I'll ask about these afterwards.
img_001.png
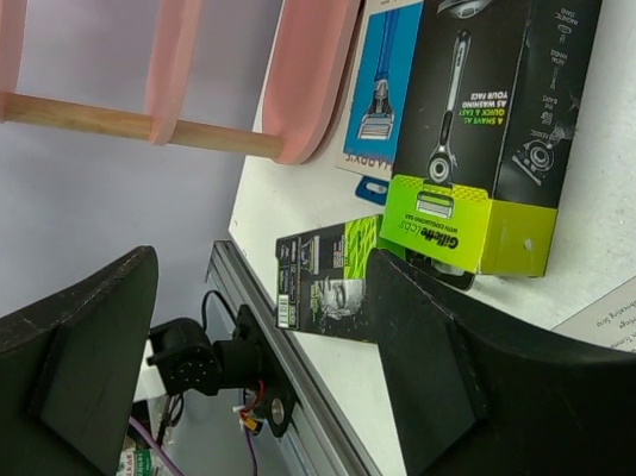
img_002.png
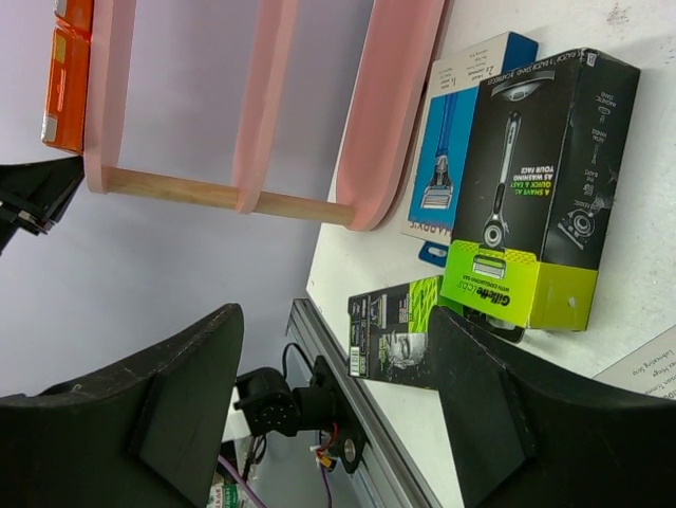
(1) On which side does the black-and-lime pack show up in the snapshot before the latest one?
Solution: Right.
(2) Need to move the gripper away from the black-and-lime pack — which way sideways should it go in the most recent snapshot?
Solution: Left.
